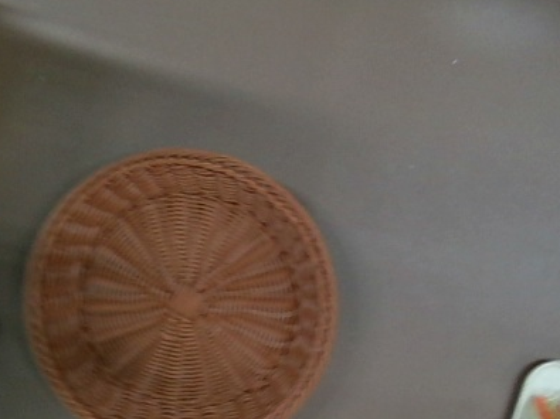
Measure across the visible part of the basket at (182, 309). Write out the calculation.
Actual size ≈ 29.2 cm
Edge pixels: (26, 304), (336, 304)
Size in pixels = 336 - 26 = 310 px
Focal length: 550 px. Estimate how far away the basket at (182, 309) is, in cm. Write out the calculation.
Distance = focal length · actual size / size in pixels = 550 · 29.2 / 310 = 51.8 cm
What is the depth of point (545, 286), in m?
0.575
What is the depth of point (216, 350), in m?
0.555
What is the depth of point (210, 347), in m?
0.555
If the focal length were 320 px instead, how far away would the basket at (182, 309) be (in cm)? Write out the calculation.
Distance = focal length · actual size / size in pixels = 320 · 29.2 / 310 = 30.1 cm
